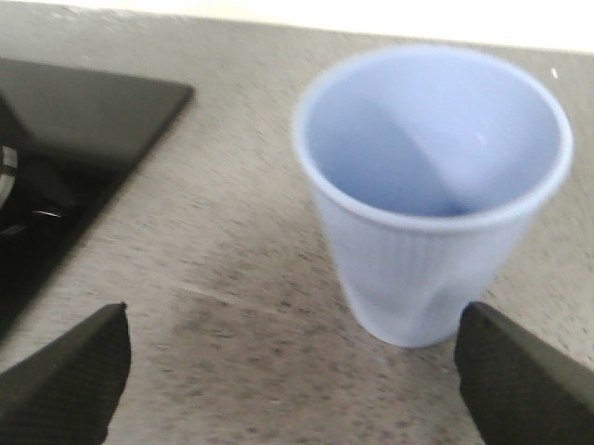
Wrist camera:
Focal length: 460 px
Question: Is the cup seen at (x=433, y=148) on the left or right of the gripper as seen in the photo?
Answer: Right, no doubt.

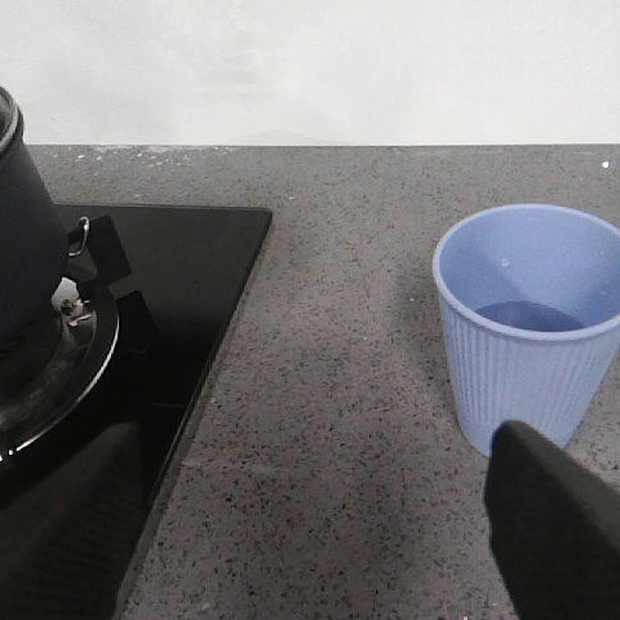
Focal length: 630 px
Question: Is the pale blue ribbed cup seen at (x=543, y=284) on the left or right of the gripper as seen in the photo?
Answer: Right, no doubt.

